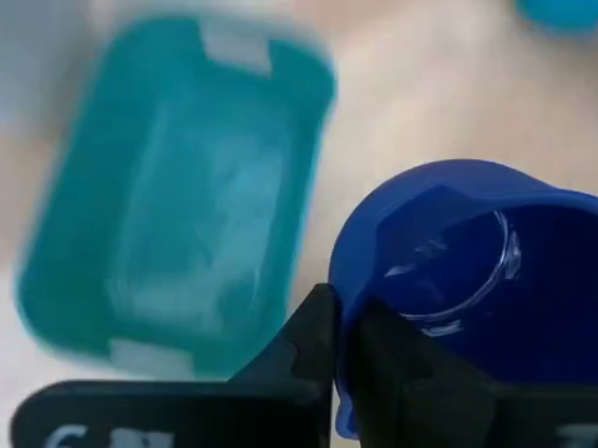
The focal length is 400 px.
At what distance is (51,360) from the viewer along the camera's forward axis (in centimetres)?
20.8

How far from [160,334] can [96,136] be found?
0.10 metres

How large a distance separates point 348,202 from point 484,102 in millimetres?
116

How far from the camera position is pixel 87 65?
21.8 centimetres

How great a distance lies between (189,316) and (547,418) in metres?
0.21

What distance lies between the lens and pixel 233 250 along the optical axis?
0.23m

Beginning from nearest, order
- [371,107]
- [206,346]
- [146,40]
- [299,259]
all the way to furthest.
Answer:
[146,40]
[206,346]
[299,259]
[371,107]

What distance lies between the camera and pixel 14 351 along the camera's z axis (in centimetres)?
20.6

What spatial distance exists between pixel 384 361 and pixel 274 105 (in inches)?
7.41

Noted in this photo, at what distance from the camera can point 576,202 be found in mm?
85

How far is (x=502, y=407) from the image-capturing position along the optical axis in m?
0.04

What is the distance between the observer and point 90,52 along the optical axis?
218mm

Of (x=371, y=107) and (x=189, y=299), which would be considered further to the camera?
(x=371, y=107)

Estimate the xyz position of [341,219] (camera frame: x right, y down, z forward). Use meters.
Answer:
(0.026, -0.003, 0.250)

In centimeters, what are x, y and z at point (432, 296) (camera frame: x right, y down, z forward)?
(4.6, 2.5, 13.9)

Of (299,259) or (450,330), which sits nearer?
(450,330)

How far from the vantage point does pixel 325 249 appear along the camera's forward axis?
0.24 m

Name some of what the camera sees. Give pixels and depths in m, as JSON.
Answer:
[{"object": "dark blue plastic measuring cup", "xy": [507, 289], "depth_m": 0.136}]
